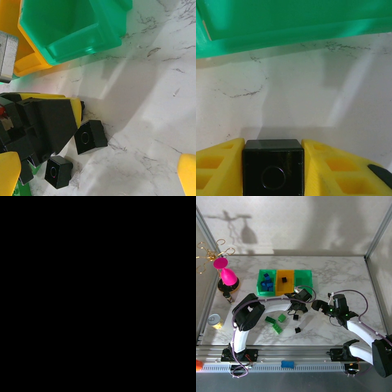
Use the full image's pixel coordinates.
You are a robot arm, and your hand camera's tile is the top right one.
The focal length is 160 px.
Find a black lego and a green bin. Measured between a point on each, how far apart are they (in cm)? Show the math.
Black lego: at (273, 171), depth ≈ 8.1 cm
Green bin: at (284, 24), depth ≈ 6.8 cm
Difference across the image ≈ 6.9 cm
Depth difference = 8.1 - 6.8 = 1.3 cm
Straight-line distance = sqrt(difference across the image^2 + depth difference^2) = sqrt(6.9^2 + 1.3^2) = 7.0 cm
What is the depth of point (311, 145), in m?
0.081
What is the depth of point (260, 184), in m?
0.081
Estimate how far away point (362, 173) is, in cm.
5.8
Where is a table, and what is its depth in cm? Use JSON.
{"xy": [305, 102], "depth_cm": 10.5}
